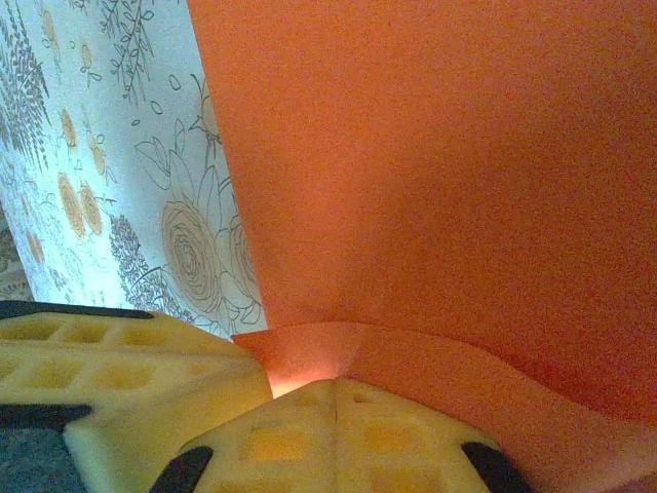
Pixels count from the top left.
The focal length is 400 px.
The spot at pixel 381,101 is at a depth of 2.5 inches.
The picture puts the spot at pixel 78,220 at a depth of 9.0 inches.
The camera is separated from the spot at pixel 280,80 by 3.1 inches.
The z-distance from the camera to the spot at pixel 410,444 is 2.7 inches.
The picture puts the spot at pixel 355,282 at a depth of 3.1 inches.
